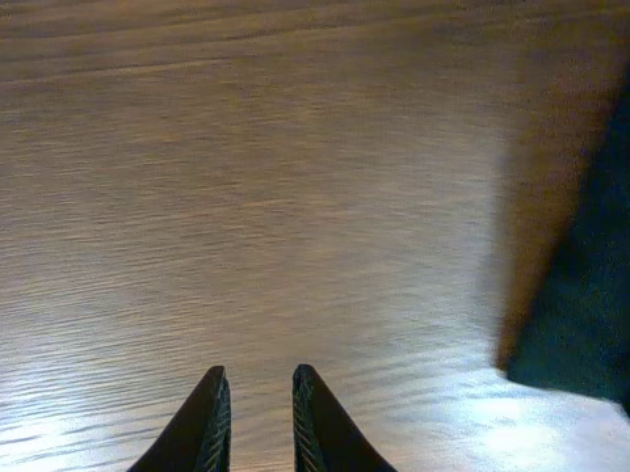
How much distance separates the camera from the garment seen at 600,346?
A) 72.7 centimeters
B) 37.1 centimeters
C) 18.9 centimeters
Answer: C
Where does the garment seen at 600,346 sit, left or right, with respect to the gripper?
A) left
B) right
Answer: B
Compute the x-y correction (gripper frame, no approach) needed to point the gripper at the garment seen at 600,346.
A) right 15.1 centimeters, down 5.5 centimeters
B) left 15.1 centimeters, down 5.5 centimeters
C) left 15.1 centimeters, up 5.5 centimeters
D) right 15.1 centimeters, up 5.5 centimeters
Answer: A
